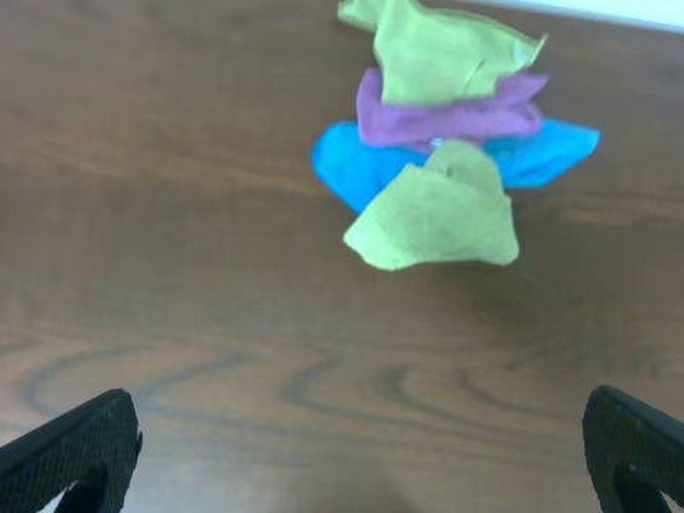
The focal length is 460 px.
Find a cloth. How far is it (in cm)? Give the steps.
Location: (438, 218)
Edges: (368, 207), (509, 200)
Span in pixels = sqrt((509 - 368)^2 + (207 - 200)^2) = 141 px
True span: about 13.3 cm
Distance from the camera = focal length * true span / span in pixels = 460 * 13.3 / 141 = 43.4 cm
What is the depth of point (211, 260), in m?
0.474
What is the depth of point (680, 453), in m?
0.068
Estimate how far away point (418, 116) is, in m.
0.518
